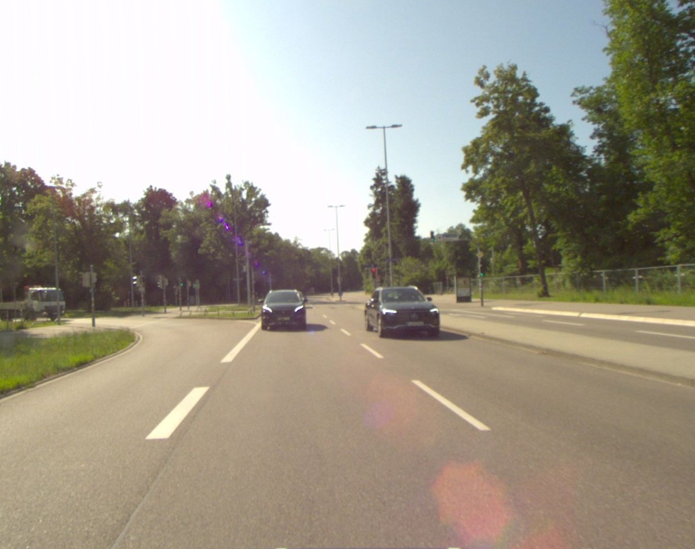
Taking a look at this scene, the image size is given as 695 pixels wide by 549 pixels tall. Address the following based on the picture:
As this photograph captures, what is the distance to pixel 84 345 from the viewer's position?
1474 centimetres

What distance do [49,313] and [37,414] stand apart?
1358 inches

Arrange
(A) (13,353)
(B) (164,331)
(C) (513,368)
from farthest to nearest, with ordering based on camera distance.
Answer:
1. (B) (164,331)
2. (A) (13,353)
3. (C) (513,368)

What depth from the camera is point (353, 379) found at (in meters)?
9.42

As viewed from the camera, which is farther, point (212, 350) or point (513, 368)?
point (212, 350)

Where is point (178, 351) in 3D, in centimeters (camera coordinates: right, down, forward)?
(-520, 234, 1480)

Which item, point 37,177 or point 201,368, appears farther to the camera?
point 37,177

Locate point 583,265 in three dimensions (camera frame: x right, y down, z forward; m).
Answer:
(19.16, -0.61, 45.90)

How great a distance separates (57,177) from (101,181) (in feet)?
14.4

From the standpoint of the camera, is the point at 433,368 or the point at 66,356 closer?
the point at 433,368

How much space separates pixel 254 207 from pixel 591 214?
1662 inches

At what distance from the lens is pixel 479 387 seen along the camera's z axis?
8.25m

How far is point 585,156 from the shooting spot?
4566 cm

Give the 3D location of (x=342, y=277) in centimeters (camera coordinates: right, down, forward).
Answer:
(-129, 55, 6655)

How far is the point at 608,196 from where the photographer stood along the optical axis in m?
40.7

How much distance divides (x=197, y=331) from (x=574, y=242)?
3668cm

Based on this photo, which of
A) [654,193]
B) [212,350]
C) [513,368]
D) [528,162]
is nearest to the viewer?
[513,368]

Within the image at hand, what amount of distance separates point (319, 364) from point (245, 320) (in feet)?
59.5

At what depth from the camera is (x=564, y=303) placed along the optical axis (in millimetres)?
37335

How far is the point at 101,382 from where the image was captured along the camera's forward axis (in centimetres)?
971

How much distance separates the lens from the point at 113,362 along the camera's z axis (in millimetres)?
12980

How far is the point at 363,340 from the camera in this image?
648 inches

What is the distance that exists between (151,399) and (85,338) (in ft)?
31.9
